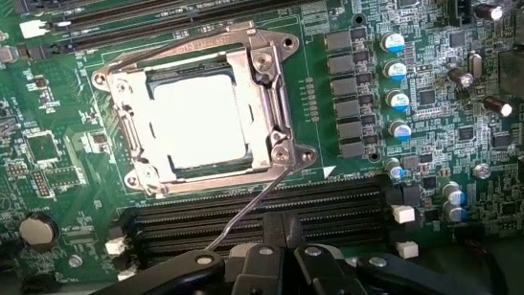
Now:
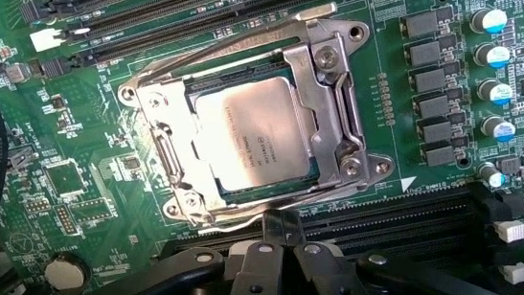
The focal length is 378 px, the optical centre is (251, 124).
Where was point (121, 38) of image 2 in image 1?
[96, 32]
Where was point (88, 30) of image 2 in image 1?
[69, 23]
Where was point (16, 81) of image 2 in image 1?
[6, 61]
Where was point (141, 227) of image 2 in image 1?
[104, 194]
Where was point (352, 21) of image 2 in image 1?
[285, 33]
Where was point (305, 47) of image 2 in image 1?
[244, 51]
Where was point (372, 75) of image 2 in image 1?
[301, 78]
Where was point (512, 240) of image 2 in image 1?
[404, 222]
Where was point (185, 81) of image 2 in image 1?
[147, 72]
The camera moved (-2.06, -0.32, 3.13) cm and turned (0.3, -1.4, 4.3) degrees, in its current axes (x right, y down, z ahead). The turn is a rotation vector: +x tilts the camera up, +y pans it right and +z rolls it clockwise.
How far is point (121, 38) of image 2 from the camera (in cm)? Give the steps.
In image 1: (96, 32)
Lens distortion: small
With the camera's turn undone = (96, 32) rotated by (-0.3, 1.4, -4.3) degrees = (101, 46)
Disparity in x = 101 - 121 = -20 px
Pixels from centre = 101 - 251 = -150 px
Depth = (focal length * move right - pixels from centre * move ahead) / disparity = (378 * (-2.06) - (-150) * 3.13) / (-20) = (-778.68 - (-469.5)) / (-20) = -309.18 / (-20) = 15.5 cm
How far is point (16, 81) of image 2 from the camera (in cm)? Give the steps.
In image 1: (6, 61)
Lens distortion: small
With the camera's turn undone = (6, 61) rotated by (-0.3, 1.4, -4.3) degrees = (15, 82)
Disparity in x = 15 - 16 = -1 px, too small to triangulate
Depth by eye ~ 15.9 cm
